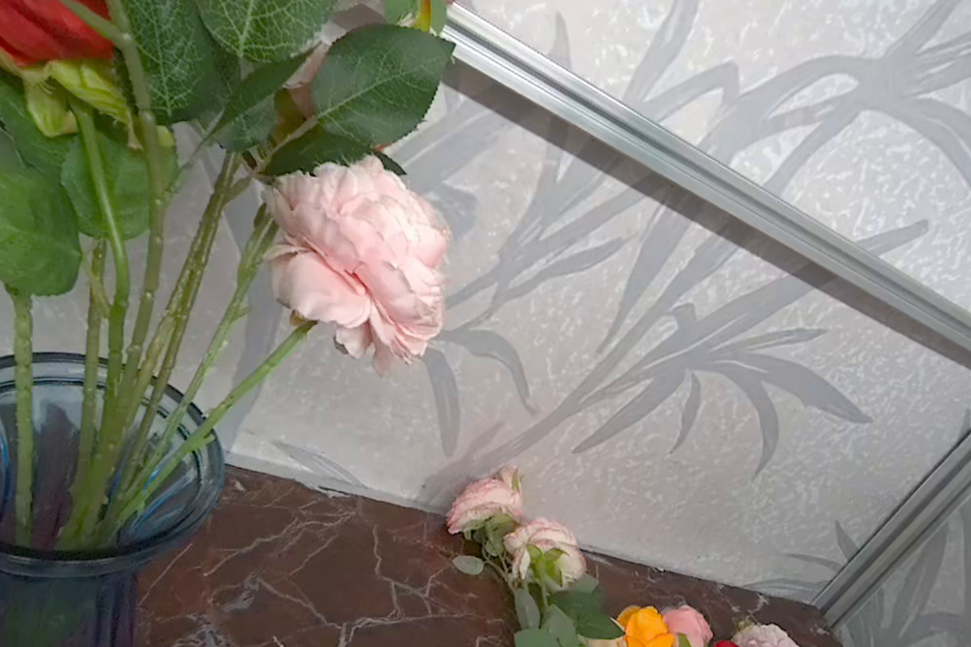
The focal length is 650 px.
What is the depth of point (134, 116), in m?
0.191
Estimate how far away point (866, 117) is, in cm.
57.6
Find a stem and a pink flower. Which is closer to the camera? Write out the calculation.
Stem: at (23, 372), depth ≈ 24.5 cm
Pink flower: at (494, 497), depth ≈ 62.2 cm
Compare the depths: 24.5 < 62.2
Closer to the camera: stem
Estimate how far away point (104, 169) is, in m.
0.215
